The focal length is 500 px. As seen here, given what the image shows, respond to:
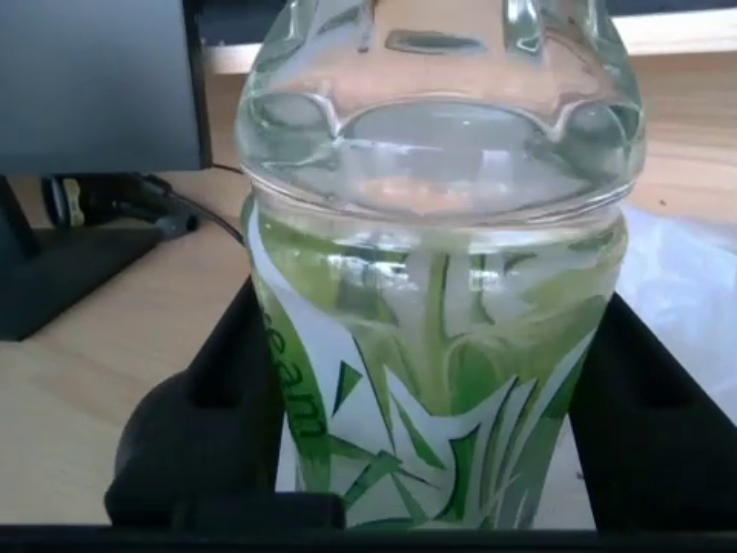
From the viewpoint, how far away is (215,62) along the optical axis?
1.183ft

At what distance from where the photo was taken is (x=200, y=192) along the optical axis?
0.532 m

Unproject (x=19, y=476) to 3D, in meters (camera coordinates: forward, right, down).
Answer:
(0.257, -0.175, 0.101)

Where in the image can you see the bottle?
[441, 321]

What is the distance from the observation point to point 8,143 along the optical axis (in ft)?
1.239

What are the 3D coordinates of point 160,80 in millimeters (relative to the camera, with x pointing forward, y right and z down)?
(333, -136, -129)

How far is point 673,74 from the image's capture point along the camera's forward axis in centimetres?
34.1

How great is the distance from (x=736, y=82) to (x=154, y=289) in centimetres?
45.8

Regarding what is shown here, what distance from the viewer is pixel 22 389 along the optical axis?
0.321 m

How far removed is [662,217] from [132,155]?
33.4 centimetres

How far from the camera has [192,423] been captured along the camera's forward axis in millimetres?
77

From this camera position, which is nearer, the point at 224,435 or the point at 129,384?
the point at 224,435

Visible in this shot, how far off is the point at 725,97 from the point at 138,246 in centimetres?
49.3

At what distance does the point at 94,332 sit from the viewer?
37.2 cm

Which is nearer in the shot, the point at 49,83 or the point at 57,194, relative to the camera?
the point at 49,83

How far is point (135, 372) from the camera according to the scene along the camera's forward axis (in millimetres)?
326

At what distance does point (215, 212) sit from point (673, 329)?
435 millimetres
